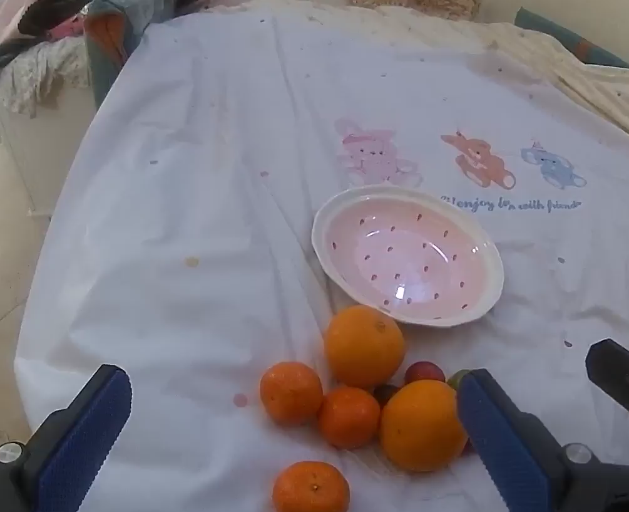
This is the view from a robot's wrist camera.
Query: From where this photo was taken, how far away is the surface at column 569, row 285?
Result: 380 mm
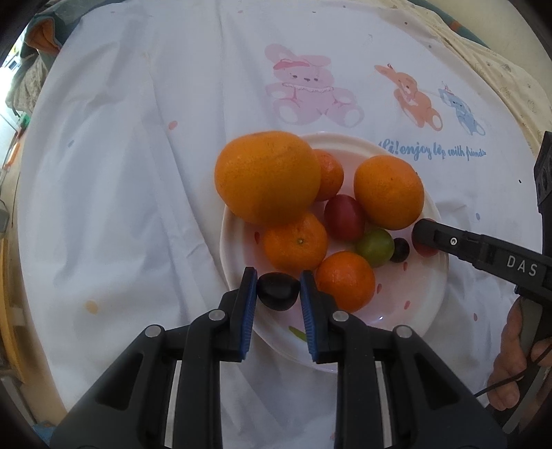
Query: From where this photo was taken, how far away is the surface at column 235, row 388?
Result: 112 mm
